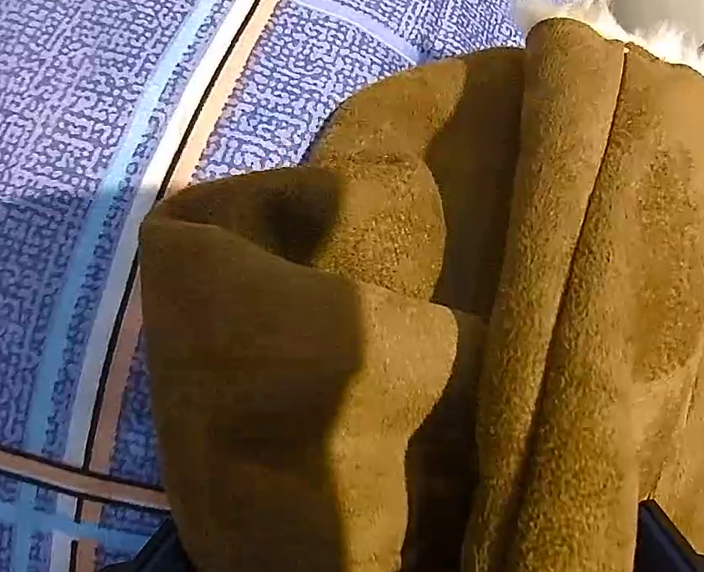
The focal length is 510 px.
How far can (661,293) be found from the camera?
0.092 metres

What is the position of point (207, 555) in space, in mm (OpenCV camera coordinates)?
(-31, 53, 91)

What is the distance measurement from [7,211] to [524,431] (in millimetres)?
147

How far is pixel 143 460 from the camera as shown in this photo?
0.134m

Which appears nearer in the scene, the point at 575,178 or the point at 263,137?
the point at 575,178

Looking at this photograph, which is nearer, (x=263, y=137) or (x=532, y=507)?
(x=532, y=507)

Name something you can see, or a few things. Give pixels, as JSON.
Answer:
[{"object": "blue patterned bedspread", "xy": [0, 130]}]

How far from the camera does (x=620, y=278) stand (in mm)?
90

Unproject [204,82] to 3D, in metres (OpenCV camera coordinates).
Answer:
(-0.049, -0.067, 0.155)

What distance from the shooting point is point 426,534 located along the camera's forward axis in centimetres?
9.2

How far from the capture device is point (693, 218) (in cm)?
9.6

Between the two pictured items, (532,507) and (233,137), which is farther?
(233,137)

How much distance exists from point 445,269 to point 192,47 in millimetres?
115

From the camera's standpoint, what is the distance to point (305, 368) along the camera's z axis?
88 mm

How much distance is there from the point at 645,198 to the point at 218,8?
14.9 cm

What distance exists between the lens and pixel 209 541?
0.091 m

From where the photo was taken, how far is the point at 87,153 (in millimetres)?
138
